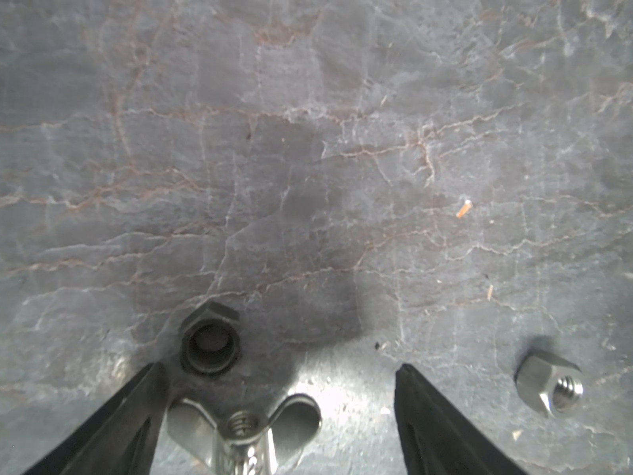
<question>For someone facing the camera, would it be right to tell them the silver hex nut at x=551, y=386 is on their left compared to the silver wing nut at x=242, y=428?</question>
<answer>Yes</answer>
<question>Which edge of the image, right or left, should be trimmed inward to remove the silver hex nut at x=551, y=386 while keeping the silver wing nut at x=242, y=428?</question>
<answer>Right</answer>
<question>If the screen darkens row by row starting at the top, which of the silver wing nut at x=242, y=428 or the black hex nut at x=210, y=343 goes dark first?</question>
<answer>The black hex nut</answer>
